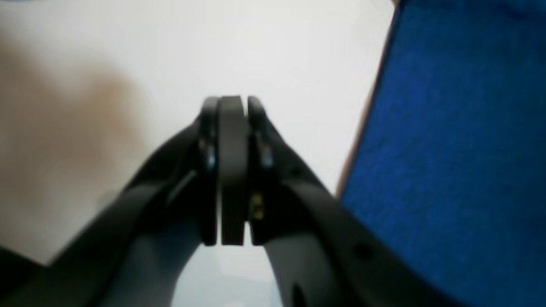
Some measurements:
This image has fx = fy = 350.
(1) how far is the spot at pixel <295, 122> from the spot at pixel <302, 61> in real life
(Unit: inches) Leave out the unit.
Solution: 1.5
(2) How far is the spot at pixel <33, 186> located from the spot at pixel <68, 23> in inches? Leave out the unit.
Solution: 4.8
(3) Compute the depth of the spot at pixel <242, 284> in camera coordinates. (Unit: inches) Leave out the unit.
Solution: 8.7
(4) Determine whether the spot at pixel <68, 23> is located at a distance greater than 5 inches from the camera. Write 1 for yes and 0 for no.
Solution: 1
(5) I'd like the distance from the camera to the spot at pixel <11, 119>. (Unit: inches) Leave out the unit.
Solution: 9.3
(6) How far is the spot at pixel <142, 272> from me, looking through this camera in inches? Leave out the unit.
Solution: 2.7
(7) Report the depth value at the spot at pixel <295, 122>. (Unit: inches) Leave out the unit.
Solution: 8.5
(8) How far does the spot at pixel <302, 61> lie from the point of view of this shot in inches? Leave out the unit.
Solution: 8.4
